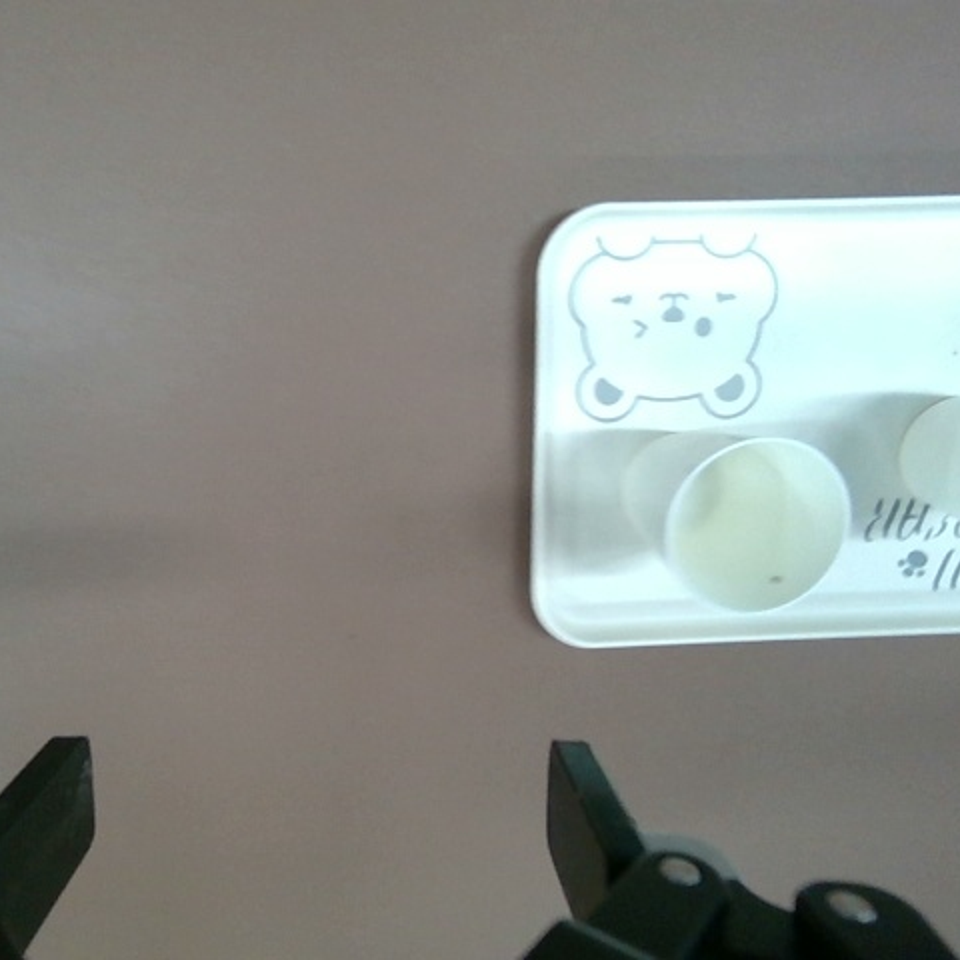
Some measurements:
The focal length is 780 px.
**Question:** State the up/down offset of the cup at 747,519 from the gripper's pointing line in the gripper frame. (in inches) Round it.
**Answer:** up: 1 inch

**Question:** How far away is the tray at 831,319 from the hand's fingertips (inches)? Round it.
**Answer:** roughly 14 inches

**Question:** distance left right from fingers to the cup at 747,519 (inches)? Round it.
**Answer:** right: 8 inches

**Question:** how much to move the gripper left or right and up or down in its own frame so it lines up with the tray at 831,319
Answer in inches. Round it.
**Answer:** right: 9 inches / up: 5 inches

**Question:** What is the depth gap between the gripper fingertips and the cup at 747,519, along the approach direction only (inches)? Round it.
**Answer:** roughly 9 inches

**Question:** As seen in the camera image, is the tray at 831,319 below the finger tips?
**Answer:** no

